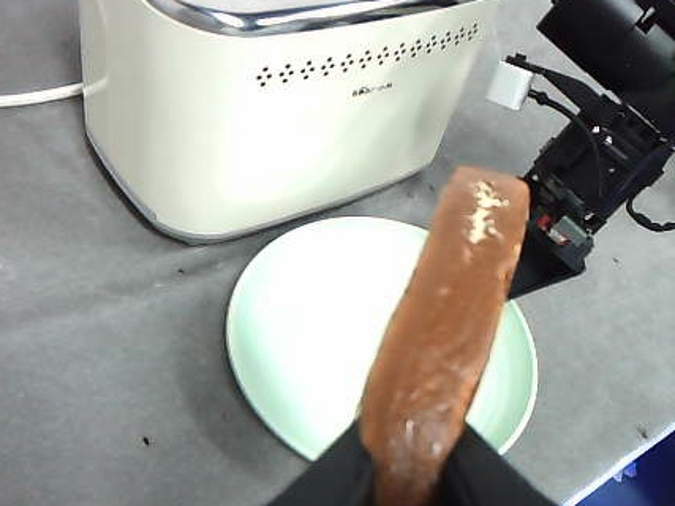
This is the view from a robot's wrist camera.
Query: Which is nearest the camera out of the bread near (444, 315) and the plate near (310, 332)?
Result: The bread
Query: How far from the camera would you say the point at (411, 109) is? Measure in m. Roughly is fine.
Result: 0.49 metres
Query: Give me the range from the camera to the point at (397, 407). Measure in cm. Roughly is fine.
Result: 10 centimetres
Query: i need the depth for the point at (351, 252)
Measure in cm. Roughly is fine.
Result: 51 centimetres
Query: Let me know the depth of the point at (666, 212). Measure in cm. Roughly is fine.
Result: 64 centimetres
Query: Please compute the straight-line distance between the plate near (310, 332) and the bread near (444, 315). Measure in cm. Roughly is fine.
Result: 36 centimetres
